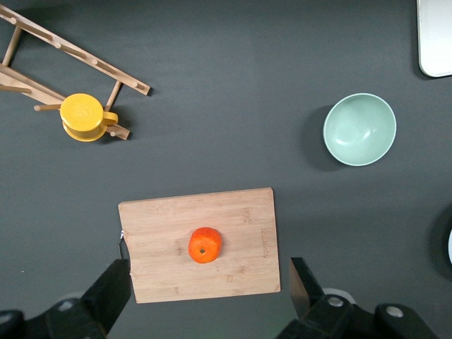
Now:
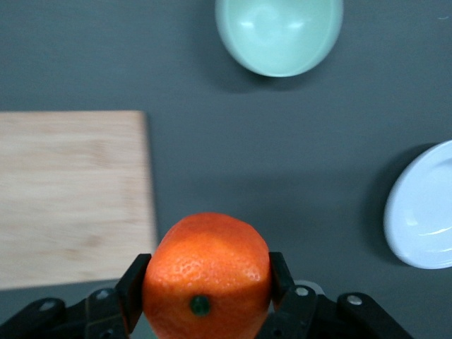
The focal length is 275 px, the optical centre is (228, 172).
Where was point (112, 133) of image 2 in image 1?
[255, 203]
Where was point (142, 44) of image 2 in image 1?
[271, 150]
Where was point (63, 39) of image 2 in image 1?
[227, 152]
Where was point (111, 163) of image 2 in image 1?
[254, 221]
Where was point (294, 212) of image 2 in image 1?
[373, 247]
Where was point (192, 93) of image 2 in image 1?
[301, 175]
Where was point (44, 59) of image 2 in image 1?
[217, 164]
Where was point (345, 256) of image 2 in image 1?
[416, 280]
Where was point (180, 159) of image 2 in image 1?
[294, 215]
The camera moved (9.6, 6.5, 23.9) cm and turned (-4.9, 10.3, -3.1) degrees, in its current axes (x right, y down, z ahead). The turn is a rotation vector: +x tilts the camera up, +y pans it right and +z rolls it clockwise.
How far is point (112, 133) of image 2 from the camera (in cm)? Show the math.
Same point in image 1: (255, 203)
Lens distortion: small
Corrected for the turn = (255, 203) rotated by (4.9, -10.3, 3.1) degrees = (204, 179)
Parallax in x = 204 - 112 = 92 px
Pixels from centre = 204 - 228 = -24 px
Depth = (focal length * move right - pixels from centre * move ahead) / parallax = (275 * 9.6 - (-24) * 23.9) / 92 = (2640 - (-573.6)) / 92 = 3213.6 / 92 = 34.9 cm
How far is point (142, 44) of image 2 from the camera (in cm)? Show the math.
Same point in image 1: (271, 150)
Lens distortion: small
Corrected for the turn = (271, 150) rotated by (4.9, -10.3, 3.1) degrees = (223, 128)
Parallax in y = 128 - 44 = 84 px
Pixels from centre = 128 - 172 = -44 px
Depth = (focal length * move down - pixels from centre * move ahead) / parallax = (275 * 6.5 - (-44) * 23.9) / 84 = (1787.5 - (-1051.6)) / 84 = 2839.1 / 84 = 33.8 cm
